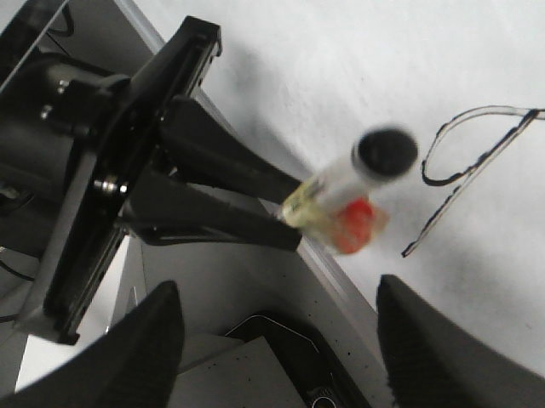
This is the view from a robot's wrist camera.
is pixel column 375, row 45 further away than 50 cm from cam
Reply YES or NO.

NO

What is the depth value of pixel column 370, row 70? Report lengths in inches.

8.3 in

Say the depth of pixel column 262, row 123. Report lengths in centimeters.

29.0 cm

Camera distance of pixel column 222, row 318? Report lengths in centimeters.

121.2 cm

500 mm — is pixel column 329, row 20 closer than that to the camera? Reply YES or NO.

YES

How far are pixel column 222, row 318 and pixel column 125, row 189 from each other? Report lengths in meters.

1.114 m

